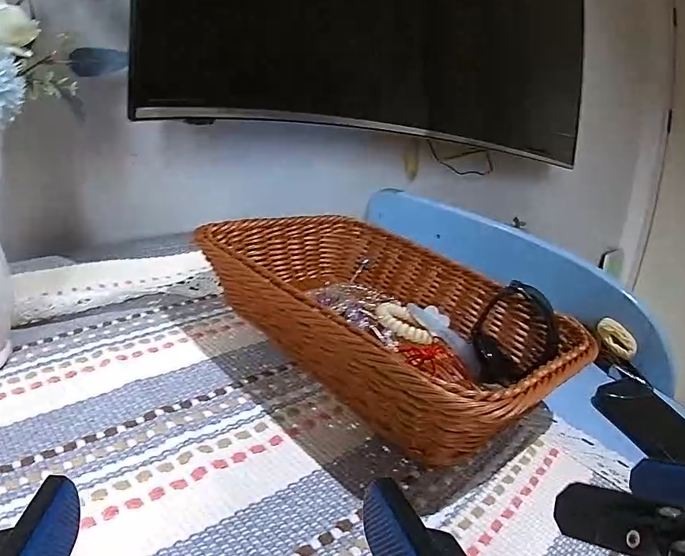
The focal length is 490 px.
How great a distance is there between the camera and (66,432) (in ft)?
0.74

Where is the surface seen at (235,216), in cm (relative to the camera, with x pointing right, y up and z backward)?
(-12.1, 7.3, -54.8)

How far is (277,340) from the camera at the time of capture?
34.0 cm

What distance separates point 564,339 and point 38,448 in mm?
350

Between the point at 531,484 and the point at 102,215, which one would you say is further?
the point at 102,215

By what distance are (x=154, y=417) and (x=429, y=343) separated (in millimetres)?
201

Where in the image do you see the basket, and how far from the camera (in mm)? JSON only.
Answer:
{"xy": [388, 399], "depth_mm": 244}

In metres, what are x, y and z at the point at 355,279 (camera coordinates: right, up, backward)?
(0.013, -0.001, -0.471)

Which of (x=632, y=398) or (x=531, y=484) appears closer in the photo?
(x=531, y=484)

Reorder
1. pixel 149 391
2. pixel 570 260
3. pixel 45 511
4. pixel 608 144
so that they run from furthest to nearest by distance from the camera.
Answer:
pixel 608 144
pixel 570 260
pixel 149 391
pixel 45 511

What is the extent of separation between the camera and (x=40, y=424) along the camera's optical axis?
226 millimetres

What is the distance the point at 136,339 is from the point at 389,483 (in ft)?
0.90

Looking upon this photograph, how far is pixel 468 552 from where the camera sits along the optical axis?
0.661 ft

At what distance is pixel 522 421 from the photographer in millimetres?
314

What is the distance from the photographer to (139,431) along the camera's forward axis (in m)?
0.24

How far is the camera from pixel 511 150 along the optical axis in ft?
2.47

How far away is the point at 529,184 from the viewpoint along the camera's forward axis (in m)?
1.07

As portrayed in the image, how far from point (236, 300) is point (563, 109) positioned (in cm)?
81.9
